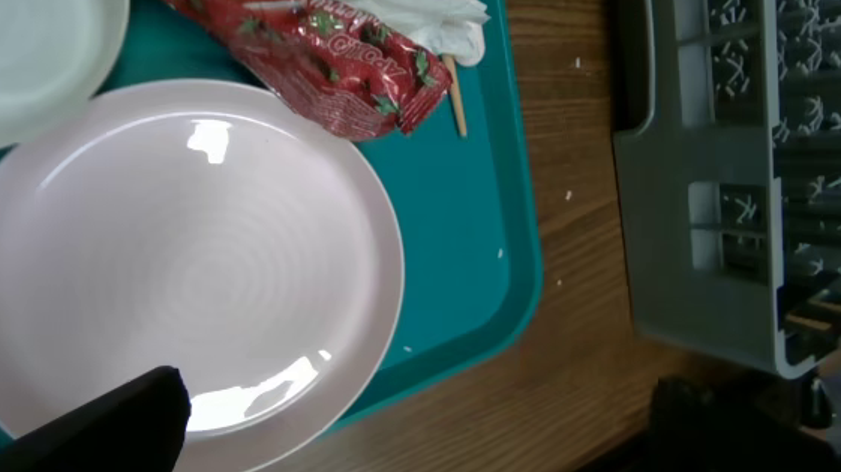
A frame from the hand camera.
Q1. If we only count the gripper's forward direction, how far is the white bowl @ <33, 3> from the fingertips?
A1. 13.9 cm

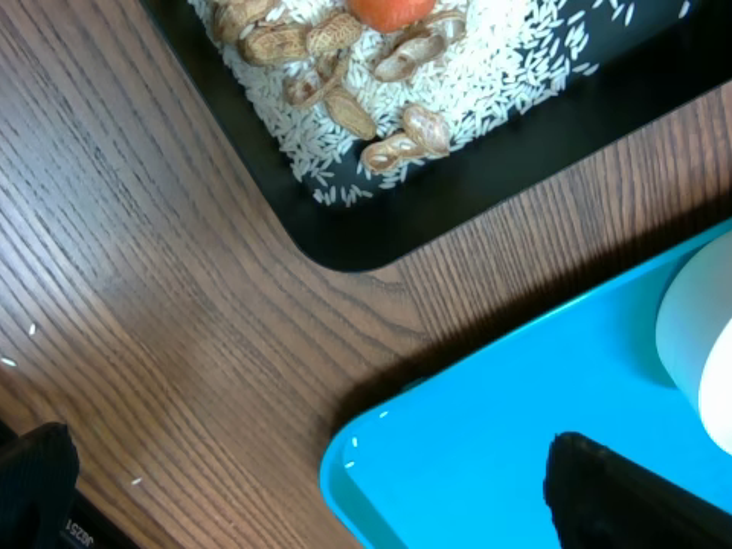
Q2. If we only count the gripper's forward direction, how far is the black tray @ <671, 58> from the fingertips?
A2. 11.8 cm

